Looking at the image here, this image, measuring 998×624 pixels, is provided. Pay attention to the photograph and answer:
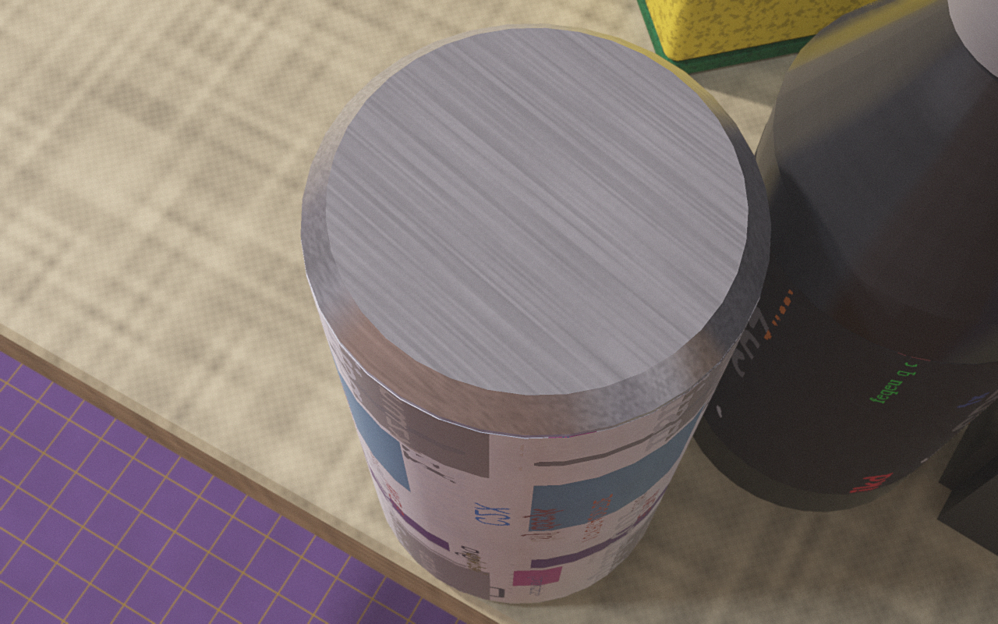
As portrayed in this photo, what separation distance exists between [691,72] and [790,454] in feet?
0.402

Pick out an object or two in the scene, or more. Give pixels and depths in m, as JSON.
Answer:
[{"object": "can", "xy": [531, 293], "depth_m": 0.153}]

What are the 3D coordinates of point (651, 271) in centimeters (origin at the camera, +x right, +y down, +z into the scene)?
(2.0, -0.5, 15.5)

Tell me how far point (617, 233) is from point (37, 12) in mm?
233

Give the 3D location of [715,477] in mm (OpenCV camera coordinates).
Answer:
(50, 38, 269)

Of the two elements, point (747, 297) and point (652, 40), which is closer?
point (747, 297)

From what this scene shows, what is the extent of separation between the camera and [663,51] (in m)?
0.313

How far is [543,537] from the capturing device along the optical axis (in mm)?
199

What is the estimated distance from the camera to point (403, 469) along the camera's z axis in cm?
18.6

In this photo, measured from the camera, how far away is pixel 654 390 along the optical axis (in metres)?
0.150

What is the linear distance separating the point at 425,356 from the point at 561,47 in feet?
0.172

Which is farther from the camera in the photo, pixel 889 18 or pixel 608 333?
pixel 889 18

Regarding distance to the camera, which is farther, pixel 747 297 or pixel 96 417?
pixel 96 417

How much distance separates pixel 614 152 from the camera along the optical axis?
0.162 m

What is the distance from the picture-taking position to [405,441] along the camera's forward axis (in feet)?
0.554

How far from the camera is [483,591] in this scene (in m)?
0.245

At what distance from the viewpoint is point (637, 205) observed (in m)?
0.159

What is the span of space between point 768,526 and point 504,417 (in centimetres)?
13.5
